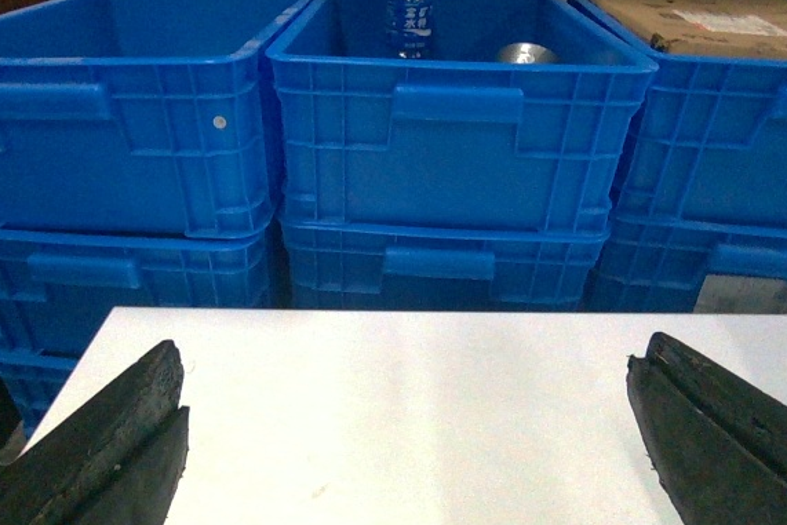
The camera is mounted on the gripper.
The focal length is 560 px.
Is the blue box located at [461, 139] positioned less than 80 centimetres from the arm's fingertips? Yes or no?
Yes.
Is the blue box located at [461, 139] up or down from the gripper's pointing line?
Down.
